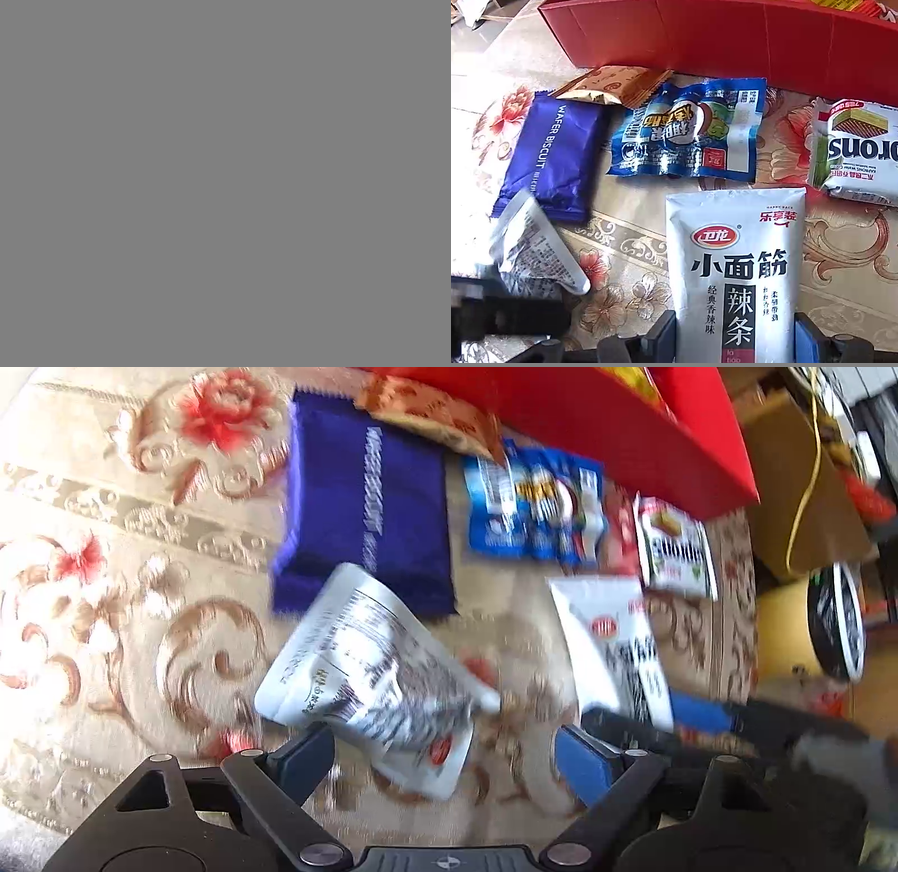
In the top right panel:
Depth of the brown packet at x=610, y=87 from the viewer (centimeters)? 23 cm
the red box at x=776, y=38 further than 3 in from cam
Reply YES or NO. YES
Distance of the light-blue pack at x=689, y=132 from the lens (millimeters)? 199 mm
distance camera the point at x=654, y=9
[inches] 8 in
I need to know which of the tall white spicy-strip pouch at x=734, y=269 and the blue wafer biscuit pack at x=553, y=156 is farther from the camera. the blue wafer biscuit pack
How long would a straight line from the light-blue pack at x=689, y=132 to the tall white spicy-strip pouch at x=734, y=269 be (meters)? 0.09 m
